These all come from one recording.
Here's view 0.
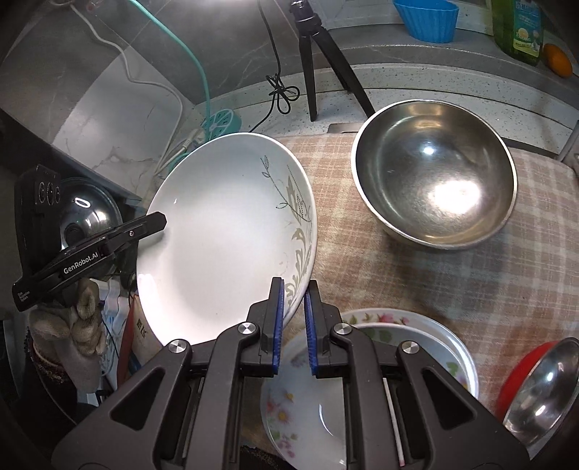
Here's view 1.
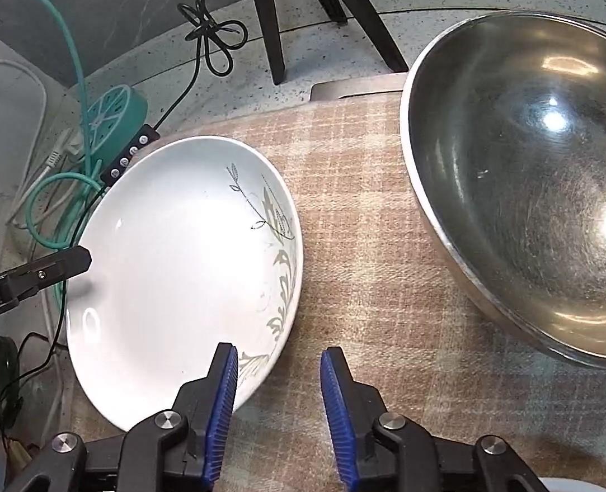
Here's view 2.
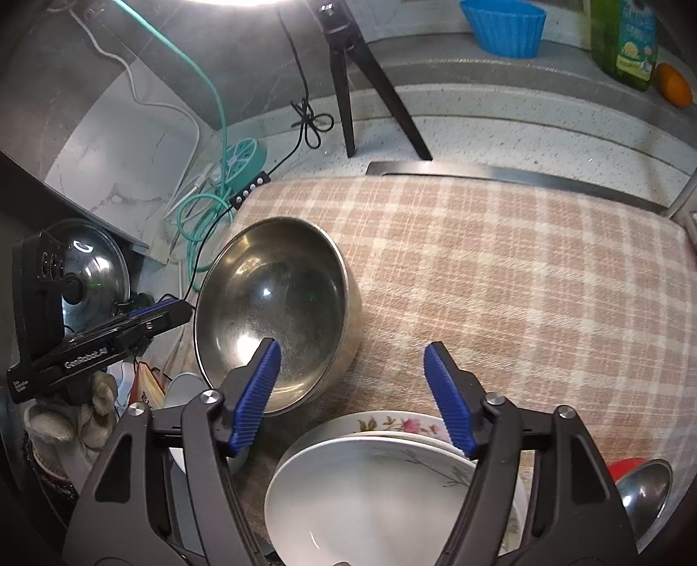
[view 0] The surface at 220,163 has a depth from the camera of 18cm.
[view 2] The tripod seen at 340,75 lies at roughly 22cm from the camera.
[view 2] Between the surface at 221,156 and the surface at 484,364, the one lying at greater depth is the surface at 221,156.
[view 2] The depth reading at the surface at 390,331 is 21cm.
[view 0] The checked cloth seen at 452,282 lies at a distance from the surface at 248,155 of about 21cm.
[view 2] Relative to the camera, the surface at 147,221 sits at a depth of 40cm.
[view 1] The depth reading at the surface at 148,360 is 19cm.
